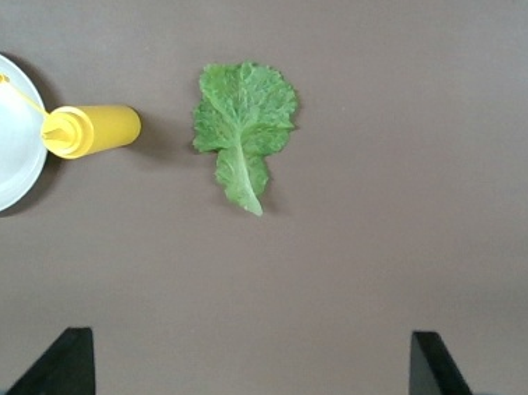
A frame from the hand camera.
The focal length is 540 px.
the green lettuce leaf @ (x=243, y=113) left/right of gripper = left
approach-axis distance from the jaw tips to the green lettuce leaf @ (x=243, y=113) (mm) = 444
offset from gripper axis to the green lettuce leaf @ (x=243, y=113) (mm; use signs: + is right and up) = (-39, 46)
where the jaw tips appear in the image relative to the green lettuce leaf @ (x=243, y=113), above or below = below
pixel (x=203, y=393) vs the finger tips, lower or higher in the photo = lower
